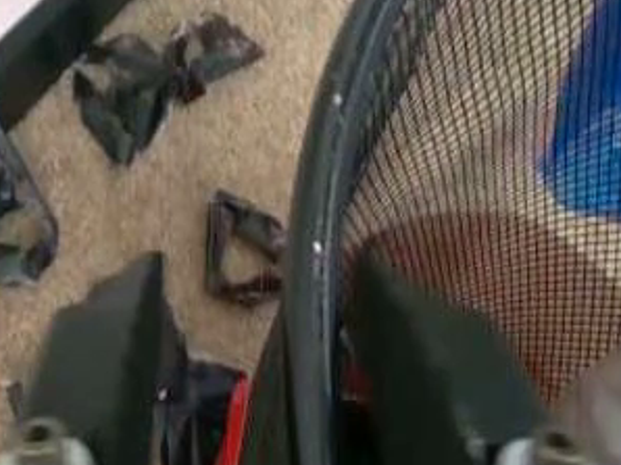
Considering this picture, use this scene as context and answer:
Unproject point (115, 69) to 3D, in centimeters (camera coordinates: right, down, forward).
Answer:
(-12.4, -7.8, 42.8)

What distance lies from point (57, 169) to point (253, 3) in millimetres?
177

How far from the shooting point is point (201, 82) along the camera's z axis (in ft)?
1.48

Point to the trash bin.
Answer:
(478, 176)

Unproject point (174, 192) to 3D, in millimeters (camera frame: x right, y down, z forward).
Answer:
(-84, -19, 417)

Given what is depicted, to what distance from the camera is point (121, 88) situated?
0.43 meters

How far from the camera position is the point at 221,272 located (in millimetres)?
409

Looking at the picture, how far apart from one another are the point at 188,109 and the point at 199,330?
11.7 cm

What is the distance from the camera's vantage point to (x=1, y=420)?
0.33 m

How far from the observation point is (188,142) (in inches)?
17.12

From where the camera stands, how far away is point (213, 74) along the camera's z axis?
45.9 cm

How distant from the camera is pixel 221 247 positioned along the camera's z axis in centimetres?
41.5

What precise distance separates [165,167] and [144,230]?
3.8cm

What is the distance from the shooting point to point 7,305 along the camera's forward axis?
0.35 m
